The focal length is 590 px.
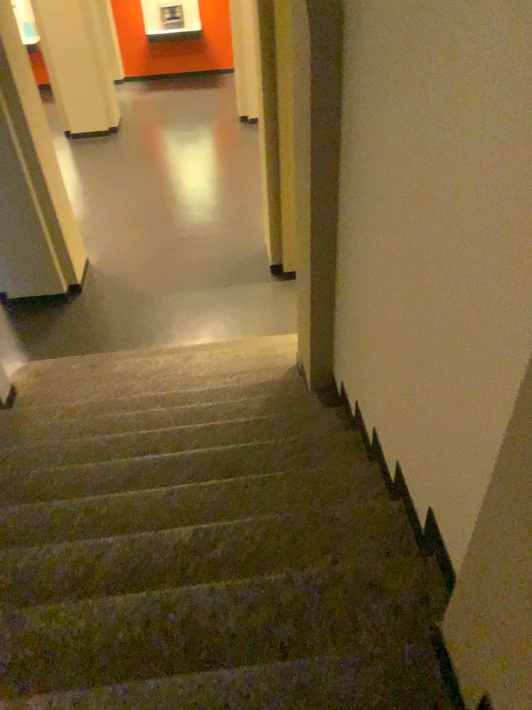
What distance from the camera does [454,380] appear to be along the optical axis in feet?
4.55

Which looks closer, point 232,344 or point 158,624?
point 158,624

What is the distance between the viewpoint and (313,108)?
7.59 feet

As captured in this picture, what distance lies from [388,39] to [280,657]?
167 centimetres

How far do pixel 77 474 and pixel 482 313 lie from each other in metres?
2.02

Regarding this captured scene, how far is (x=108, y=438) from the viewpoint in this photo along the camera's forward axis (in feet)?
9.91

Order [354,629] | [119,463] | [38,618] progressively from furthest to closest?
1. [119,463]
2. [38,618]
3. [354,629]

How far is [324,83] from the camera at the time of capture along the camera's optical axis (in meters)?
2.26

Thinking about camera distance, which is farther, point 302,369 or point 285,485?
point 302,369

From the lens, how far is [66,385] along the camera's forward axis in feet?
13.4

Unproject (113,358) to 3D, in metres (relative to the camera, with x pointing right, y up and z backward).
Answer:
(-1.24, -0.09, -4.81)

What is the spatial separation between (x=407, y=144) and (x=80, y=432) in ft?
7.60

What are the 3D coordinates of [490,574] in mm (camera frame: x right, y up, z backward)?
(378, -379, -979)

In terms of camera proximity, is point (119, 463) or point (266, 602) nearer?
point (266, 602)

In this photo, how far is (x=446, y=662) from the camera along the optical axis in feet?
4.18

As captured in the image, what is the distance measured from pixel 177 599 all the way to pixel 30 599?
49 cm

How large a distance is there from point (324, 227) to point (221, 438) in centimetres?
113

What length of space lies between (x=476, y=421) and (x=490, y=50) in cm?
73

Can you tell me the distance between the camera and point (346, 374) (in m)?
2.80

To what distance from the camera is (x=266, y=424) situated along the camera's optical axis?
300cm

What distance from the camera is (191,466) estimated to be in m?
2.61

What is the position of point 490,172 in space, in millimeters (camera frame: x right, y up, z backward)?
(419, 326, -1087)

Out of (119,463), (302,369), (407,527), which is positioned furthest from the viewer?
(302,369)
